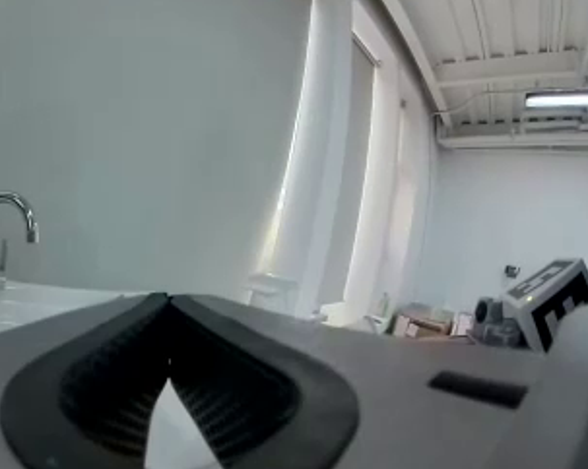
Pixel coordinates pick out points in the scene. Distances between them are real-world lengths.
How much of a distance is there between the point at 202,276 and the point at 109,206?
52.9cm

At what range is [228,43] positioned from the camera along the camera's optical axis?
1046 millimetres

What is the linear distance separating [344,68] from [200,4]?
975mm

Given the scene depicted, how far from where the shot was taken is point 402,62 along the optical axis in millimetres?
2543

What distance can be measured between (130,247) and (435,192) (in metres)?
4.12

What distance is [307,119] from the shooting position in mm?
1567

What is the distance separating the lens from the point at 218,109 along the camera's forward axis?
3.519 ft

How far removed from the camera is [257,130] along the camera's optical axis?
130.3 centimetres

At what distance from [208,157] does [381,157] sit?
69.36 inches

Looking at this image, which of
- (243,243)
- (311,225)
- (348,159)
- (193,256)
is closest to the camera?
(193,256)

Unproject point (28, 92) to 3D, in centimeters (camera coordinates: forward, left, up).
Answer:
(47.9, 66.6, 35.2)

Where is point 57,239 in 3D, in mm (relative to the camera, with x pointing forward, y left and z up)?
(656, 647, -50)

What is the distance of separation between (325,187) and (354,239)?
38.74 inches

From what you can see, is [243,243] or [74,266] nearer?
[74,266]

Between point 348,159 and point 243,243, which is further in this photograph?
point 348,159

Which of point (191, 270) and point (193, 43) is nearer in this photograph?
point (193, 43)

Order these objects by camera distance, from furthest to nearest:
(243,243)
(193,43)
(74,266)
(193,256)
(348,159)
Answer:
(348,159) > (243,243) > (193,256) > (193,43) > (74,266)

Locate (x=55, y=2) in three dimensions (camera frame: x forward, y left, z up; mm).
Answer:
(454, 615, 644)

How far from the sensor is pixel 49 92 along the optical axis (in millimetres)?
527

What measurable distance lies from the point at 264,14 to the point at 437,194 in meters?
3.73

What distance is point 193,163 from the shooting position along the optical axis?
102.6 centimetres

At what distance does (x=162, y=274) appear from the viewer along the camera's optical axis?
1.02 m

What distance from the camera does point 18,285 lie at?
46.5 cm
